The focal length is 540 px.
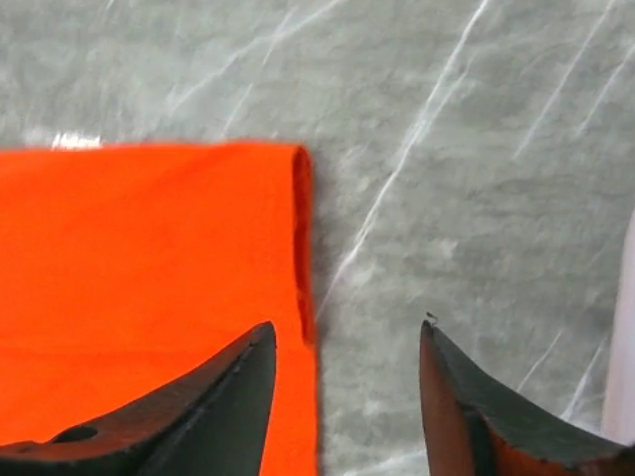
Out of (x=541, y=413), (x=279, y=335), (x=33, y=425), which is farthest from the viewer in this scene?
(x=33, y=425)

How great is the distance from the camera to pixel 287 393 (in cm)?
24.6

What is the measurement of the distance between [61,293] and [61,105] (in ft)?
0.285

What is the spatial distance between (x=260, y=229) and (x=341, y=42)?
88mm

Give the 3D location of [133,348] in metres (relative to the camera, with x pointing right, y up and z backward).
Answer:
(-0.085, -0.052, -0.258)

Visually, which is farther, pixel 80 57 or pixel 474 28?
pixel 80 57

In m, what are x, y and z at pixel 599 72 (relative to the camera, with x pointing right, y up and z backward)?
(0.116, 0.068, -0.217)

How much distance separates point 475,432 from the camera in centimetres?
7.5

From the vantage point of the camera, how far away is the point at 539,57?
22.1cm

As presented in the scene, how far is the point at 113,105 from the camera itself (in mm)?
258

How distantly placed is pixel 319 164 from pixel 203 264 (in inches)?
2.70

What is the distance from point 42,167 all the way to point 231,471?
8.22 inches

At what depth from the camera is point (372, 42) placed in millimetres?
234

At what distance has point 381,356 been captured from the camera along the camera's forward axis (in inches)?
9.41

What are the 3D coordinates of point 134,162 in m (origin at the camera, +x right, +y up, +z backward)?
(-0.082, 0.034, -0.254)

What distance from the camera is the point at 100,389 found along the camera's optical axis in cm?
26.2

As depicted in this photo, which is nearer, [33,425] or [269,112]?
[269,112]

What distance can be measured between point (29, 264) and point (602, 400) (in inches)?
10.55

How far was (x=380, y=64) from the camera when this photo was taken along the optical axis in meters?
0.234

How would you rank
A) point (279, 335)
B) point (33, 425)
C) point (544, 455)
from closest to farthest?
1. point (544, 455)
2. point (279, 335)
3. point (33, 425)

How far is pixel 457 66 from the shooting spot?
22.8 cm

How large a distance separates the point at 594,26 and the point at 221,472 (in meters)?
0.219

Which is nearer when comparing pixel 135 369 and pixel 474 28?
pixel 474 28
